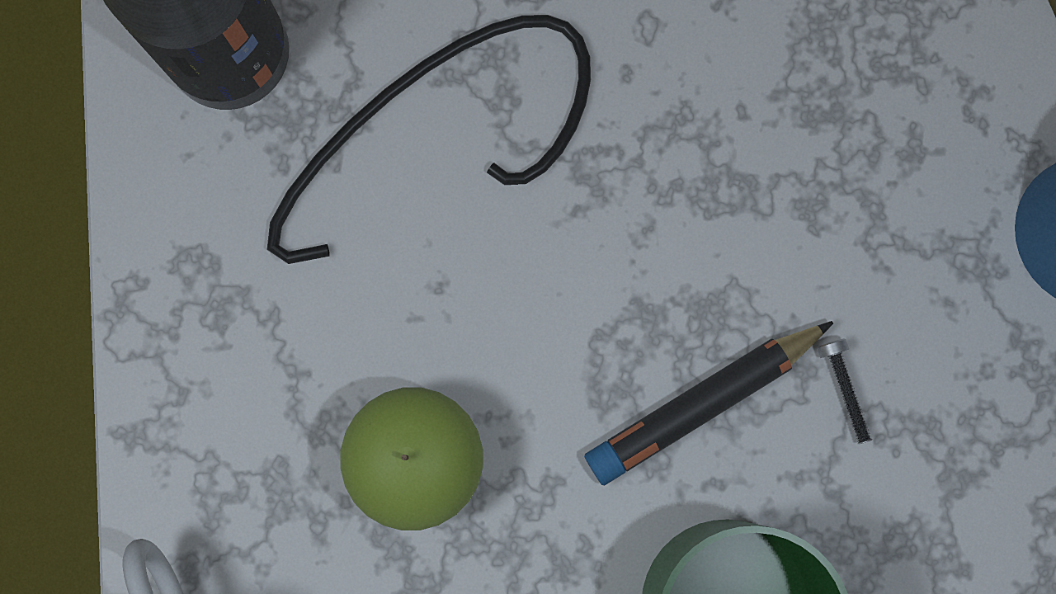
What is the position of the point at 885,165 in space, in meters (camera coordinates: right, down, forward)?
(0.187, -0.069, 0.669)

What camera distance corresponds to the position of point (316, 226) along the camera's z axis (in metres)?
0.66

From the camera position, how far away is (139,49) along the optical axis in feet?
2.22

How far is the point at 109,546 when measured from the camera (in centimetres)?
64.1

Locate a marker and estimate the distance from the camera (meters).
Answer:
[700,404], 0.633 meters

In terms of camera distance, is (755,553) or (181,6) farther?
(755,553)

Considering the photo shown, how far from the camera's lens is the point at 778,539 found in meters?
0.61

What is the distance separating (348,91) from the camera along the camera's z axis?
2.210 feet

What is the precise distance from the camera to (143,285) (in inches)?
25.96

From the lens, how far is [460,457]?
0.59 metres

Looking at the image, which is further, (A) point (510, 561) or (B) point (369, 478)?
(A) point (510, 561)

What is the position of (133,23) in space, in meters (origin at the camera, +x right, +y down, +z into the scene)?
(-0.172, -0.119, 0.558)

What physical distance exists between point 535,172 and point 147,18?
0.21 meters

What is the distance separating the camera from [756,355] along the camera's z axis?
0.64 meters

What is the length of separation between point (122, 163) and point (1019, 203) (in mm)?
468

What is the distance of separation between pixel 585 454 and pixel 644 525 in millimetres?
48

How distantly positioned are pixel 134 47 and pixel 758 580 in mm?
425

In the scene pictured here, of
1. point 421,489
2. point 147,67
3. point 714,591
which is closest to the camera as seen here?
point 421,489
